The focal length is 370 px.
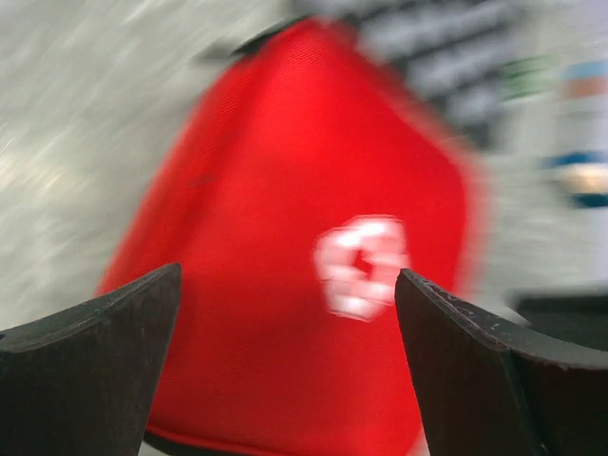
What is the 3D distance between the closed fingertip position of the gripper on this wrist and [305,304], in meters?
0.08

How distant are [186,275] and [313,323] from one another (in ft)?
0.27

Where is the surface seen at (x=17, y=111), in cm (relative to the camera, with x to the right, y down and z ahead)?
(-17.7, -7.4, 22.8)

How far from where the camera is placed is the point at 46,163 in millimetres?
235

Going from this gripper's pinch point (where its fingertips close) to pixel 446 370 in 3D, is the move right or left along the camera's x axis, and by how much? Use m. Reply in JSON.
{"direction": "right", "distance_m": 0.043}

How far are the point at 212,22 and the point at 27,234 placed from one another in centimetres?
20.7

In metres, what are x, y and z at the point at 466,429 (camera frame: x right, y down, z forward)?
(0.037, 0.045, 0.084)

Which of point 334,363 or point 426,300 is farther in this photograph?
point 334,363

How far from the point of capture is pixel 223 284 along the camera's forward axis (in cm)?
19.7

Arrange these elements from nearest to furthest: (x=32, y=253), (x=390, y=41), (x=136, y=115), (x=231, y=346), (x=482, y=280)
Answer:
(x=231, y=346)
(x=32, y=253)
(x=136, y=115)
(x=390, y=41)
(x=482, y=280)

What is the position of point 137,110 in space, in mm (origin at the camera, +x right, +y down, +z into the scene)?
(-118, -86, 264)

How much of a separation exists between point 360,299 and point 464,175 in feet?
0.48

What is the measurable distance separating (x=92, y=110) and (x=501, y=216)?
1.595ft

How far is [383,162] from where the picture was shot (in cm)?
25.6

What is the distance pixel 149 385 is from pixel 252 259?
0.10 meters

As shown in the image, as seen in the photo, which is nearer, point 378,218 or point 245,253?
point 245,253

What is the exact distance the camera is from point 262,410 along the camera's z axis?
0.688ft

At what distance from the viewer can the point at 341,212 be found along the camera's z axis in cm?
23.6

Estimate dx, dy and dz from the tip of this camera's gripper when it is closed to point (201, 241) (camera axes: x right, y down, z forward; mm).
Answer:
(-46, -12, 43)

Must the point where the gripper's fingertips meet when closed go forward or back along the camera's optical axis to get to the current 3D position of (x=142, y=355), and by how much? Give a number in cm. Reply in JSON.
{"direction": "back", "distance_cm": 3.7}

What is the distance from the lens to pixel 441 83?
409 mm

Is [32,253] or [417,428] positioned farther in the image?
[417,428]

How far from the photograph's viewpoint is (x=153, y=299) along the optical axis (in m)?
0.12

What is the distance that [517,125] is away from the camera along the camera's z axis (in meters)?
0.53

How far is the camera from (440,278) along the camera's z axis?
0.28 m

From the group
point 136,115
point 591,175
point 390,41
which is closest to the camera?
point 136,115

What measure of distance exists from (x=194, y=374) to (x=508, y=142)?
1.684 feet
